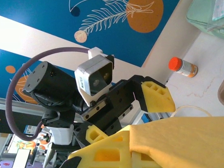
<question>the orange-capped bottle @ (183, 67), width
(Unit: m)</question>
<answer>0.053 meters</answer>
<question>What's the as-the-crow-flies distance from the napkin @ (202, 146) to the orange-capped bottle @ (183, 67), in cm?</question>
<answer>56.3 centimeters</answer>
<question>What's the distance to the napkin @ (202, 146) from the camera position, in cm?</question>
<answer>6.5 centimeters</answer>
